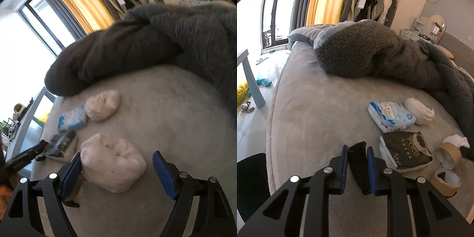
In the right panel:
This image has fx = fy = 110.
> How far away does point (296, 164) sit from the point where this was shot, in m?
0.105 meters
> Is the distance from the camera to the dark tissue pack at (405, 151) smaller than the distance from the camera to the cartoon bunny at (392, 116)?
yes
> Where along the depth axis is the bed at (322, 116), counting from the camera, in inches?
5.9 inches
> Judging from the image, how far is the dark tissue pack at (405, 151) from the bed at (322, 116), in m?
0.117 meters
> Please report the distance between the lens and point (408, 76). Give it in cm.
24.3 centimeters
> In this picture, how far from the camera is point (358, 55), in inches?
7.1 inches
